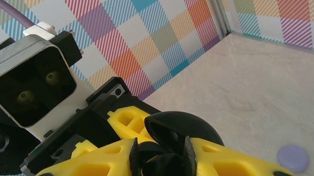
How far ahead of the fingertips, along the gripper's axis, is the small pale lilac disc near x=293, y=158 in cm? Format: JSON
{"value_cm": 21.2}
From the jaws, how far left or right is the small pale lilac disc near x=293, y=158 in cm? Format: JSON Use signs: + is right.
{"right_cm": 24.4}
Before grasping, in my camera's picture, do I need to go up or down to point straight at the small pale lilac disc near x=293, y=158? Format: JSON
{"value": "down"}
